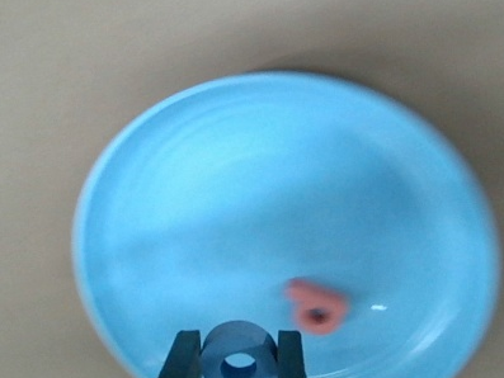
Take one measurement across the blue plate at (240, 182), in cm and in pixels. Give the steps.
Physical size ≈ 19.2 cm
Edge pixels: (77, 205), (498, 265)
Size in the image = √((498 − 77)² + (265 − 205)²) = 425 px
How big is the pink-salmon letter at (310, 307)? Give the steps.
Physical size ≈ 2.9 cm
Edge pixels: (289, 300), (344, 319)
Size in the image = √((344 − 289)² + (319 − 300)²) = 58 px
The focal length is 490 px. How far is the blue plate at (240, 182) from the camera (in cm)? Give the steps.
Depth = focal length × physical size / size in the image = 490 × 19.2 / 425 = 22.1 cm
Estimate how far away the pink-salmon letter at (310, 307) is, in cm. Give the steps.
Depth = focal length × physical size / size in the image = 490 × 2.9 / 58 = 24.5 cm
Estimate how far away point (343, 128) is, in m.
0.217
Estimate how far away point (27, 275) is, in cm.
27.5
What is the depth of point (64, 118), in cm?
23.9
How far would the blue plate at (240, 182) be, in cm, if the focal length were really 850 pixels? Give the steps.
Depth = focal length × physical size / size in the image = 850 × 19.2 / 425 = 38.4 cm
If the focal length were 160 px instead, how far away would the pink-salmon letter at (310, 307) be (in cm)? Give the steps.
Depth = focal length × physical size / size in the image = 160 × 2.9 / 58 = 8.0 cm
